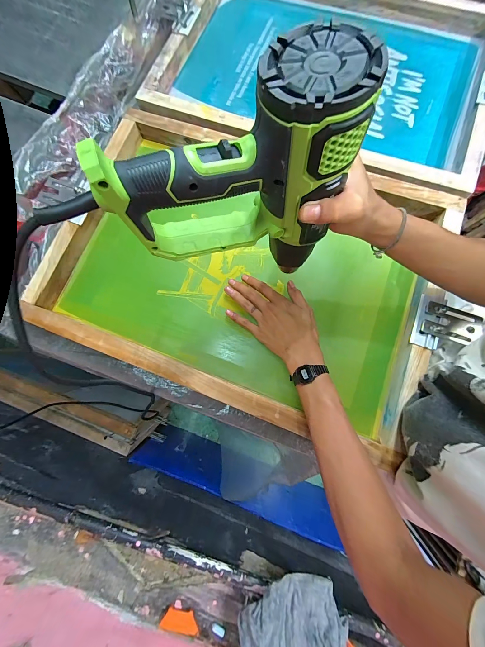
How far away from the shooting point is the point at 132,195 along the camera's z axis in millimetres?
168

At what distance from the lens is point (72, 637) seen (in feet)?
1.387

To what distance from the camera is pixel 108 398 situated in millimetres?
870

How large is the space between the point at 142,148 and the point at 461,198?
60.7 cm

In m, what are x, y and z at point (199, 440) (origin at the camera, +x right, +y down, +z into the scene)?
(-0.193, 0.519, 1.140)

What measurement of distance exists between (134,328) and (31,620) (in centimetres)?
49.2

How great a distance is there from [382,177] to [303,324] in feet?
0.997

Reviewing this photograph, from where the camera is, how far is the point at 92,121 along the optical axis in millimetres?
515

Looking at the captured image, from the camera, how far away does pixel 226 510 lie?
0.730 metres

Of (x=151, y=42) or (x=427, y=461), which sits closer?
(x=427, y=461)

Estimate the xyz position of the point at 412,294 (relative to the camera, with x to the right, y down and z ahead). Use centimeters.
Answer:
(28.7, -5.0, 42.9)

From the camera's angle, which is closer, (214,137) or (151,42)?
(214,137)

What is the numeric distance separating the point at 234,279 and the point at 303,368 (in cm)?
19.4

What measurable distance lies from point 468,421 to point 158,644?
635 mm

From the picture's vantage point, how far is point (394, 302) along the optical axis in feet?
1.431

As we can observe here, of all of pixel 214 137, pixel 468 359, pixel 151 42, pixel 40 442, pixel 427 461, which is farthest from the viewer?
pixel 40 442

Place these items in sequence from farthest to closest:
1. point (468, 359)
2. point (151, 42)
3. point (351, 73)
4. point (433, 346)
point (151, 42)
point (433, 346)
point (468, 359)
point (351, 73)

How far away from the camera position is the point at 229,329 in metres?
0.445

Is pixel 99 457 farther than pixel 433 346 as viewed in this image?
Yes

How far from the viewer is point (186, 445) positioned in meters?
1.030

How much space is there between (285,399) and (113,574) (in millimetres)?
498

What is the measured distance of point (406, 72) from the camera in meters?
0.527

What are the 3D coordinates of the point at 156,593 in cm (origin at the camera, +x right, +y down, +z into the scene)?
(-16.7, 52.4, 50.6)
